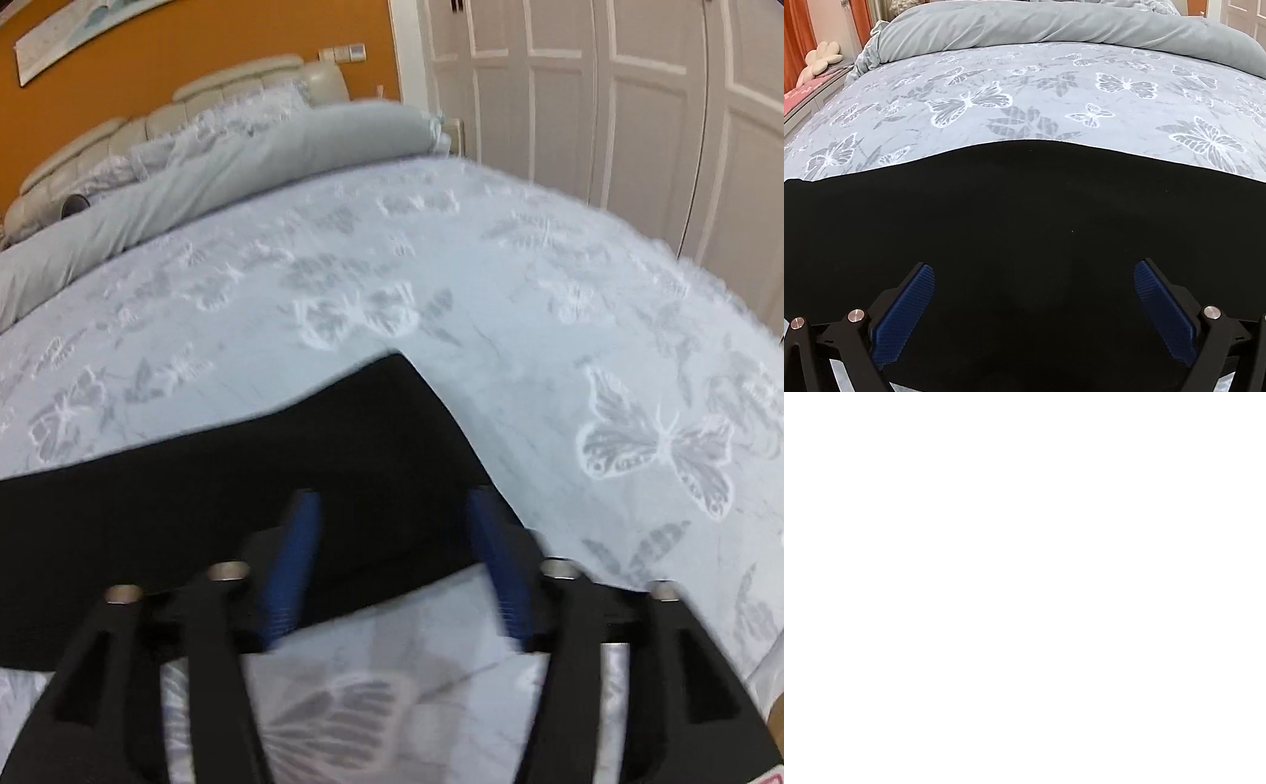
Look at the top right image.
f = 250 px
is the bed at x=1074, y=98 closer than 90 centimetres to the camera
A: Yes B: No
A
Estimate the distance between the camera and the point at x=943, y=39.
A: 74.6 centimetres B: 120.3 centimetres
A
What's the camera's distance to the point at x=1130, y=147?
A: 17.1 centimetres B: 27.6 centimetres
B
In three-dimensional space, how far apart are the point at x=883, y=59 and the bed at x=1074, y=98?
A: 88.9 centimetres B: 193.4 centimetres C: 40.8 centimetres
A
